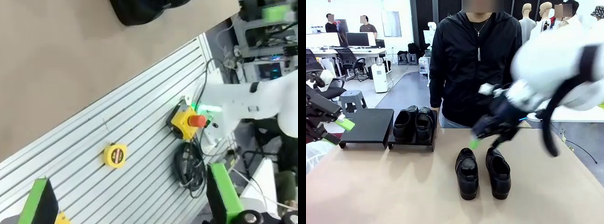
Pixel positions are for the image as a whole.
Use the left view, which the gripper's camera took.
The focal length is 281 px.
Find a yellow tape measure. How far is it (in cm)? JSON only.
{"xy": [114, 155], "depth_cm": 68.8}
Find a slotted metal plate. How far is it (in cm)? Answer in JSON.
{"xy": [133, 133], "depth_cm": 75.4}
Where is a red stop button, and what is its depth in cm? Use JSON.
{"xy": [192, 121], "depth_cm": 79.8}
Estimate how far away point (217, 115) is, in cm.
88.5
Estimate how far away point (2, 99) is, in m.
0.395
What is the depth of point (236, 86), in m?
0.863
